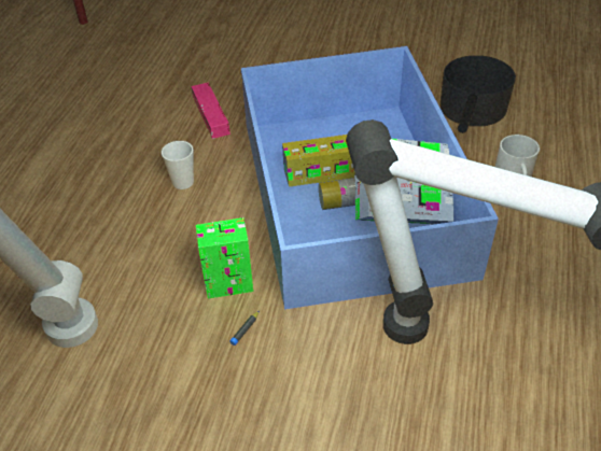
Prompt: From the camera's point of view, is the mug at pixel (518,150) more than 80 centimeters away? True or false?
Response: true

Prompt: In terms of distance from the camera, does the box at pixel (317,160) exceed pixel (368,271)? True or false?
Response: true

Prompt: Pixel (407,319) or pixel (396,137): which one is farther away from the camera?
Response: pixel (396,137)

